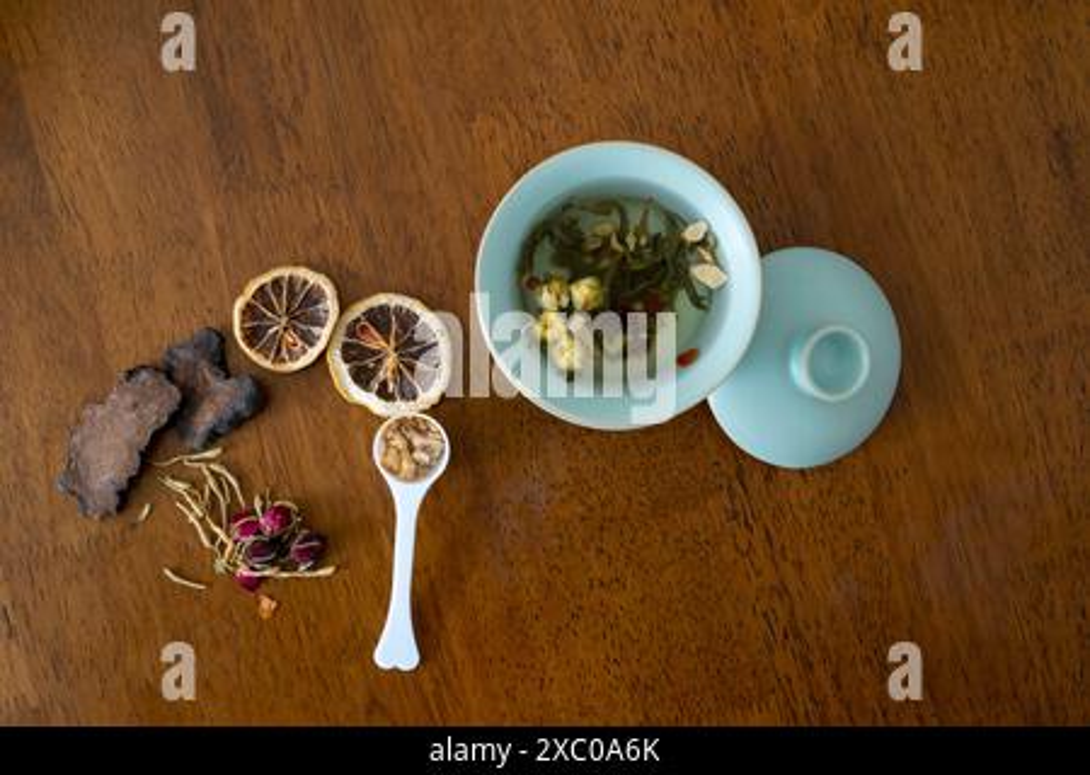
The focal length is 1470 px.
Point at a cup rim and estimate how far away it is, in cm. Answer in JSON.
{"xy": [681, 376], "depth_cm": 52.2}
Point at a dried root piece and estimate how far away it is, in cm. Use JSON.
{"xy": [117, 439], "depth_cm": 57.0}
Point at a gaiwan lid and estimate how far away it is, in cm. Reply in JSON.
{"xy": [812, 362], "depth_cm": 54.2}
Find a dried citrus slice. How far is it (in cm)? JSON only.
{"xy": [391, 354], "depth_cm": 56.6}
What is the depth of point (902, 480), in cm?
57.1
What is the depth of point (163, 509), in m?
0.575
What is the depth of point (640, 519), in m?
0.570
